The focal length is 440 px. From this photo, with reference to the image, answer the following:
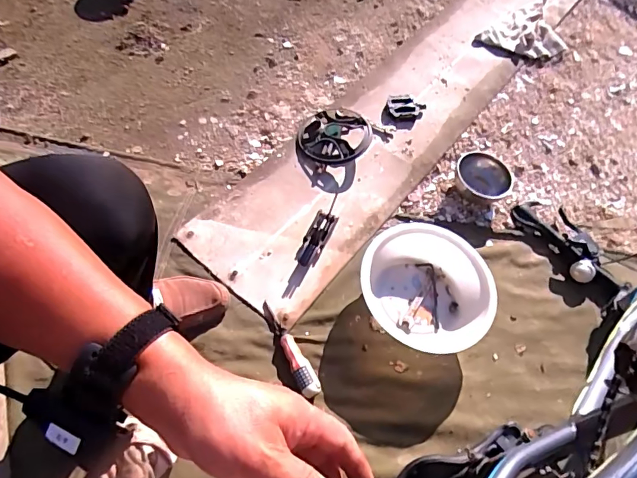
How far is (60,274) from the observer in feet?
0.949

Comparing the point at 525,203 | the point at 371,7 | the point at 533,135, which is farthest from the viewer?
the point at 371,7

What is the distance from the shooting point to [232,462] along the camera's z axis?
10.65 inches

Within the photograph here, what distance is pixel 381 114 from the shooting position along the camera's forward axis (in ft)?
3.634

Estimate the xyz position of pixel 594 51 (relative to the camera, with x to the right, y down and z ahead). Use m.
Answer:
(0.799, -0.542, 1.282)

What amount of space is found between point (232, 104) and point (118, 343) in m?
0.934

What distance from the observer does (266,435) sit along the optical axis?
280mm

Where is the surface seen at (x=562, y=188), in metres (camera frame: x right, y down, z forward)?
(0.585, -0.120, 1.062)

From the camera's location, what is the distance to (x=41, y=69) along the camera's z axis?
3.673ft

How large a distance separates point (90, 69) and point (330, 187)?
2.329 feet

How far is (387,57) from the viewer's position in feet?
3.985

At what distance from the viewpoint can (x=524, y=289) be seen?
36.07 inches

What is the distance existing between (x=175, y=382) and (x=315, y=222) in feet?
2.132

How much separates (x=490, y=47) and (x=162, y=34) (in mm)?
922

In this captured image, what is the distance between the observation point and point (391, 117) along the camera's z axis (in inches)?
43.54

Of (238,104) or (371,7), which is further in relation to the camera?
(371,7)

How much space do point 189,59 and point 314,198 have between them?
57.6 centimetres

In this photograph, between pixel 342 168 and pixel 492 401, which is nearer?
pixel 492 401

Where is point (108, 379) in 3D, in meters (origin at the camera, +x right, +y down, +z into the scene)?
(-0.134, 0.089, 0.282)

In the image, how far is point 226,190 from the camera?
981mm

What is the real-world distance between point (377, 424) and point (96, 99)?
994 millimetres

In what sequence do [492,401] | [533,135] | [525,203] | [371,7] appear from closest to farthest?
[492,401], [525,203], [533,135], [371,7]

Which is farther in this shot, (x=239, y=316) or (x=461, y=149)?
(x=461, y=149)
